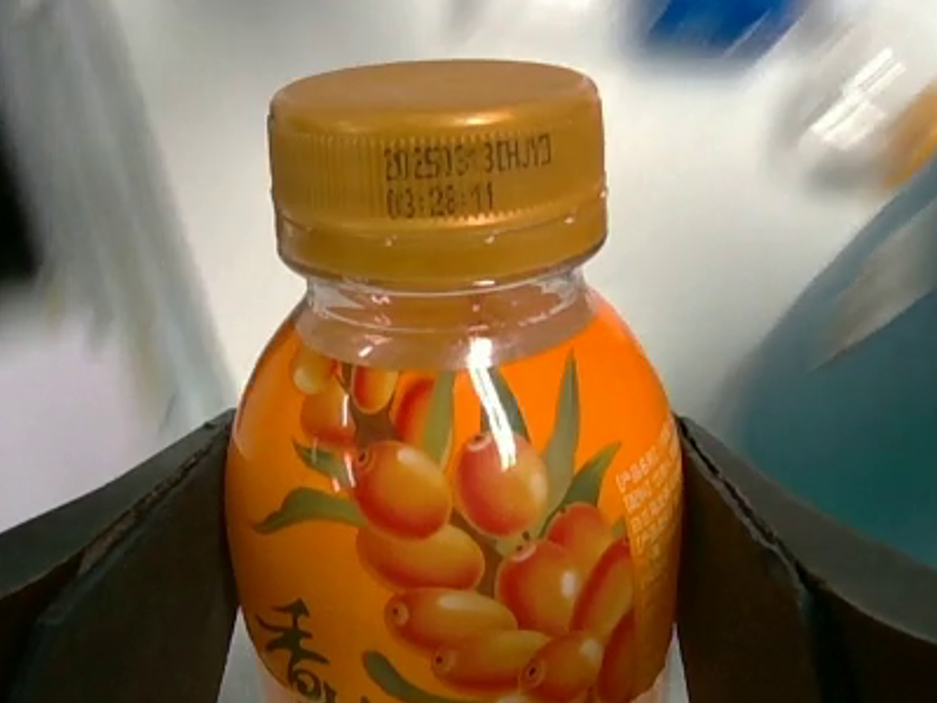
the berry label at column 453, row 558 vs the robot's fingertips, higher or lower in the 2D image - lower
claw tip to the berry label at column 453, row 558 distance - 1.8 in
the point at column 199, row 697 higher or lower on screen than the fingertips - lower
